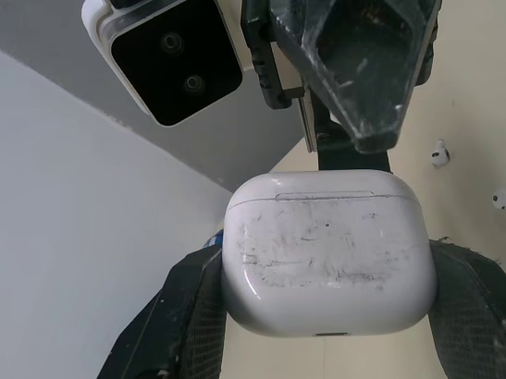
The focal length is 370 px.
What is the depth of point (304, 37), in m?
0.065
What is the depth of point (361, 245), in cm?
8.5
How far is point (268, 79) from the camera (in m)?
0.129
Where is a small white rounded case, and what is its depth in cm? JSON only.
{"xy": [327, 253], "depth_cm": 8.4}
